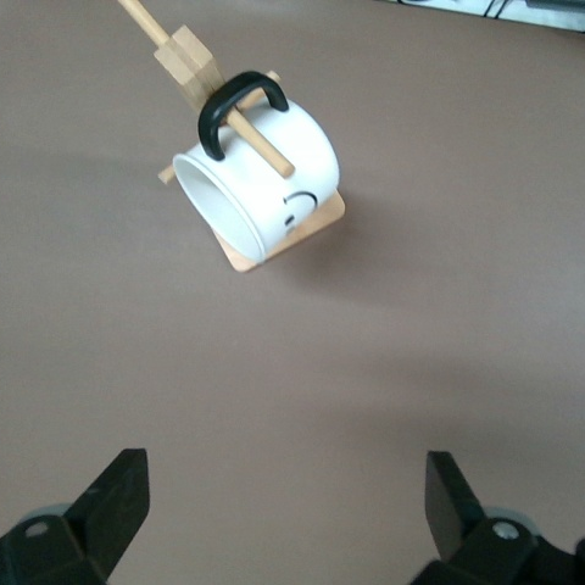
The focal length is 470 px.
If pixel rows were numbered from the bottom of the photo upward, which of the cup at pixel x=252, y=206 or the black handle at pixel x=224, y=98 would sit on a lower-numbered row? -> The cup.
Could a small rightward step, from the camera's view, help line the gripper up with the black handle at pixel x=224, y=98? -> No.
